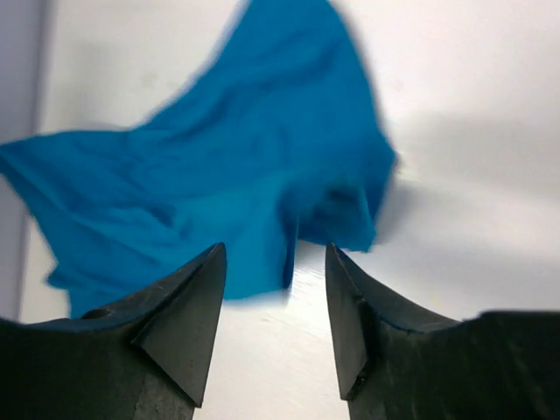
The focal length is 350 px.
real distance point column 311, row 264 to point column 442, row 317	286 mm
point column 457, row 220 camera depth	293 mm
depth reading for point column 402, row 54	306 mm
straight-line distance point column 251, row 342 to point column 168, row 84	334 mm
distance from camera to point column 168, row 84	435 mm
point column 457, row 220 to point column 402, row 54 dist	154 mm
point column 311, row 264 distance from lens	358 mm
